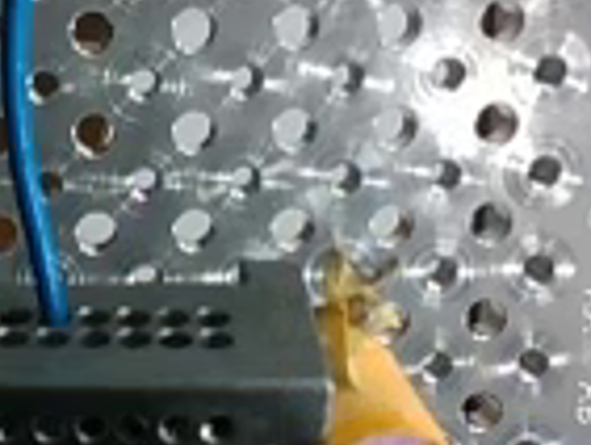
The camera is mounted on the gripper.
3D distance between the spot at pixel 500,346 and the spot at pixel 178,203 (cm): 7.4
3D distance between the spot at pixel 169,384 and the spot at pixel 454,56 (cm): 16.0
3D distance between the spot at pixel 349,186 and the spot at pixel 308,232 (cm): 1.3
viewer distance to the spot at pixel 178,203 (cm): 25.3
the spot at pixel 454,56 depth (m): 0.257
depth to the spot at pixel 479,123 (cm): 26.1
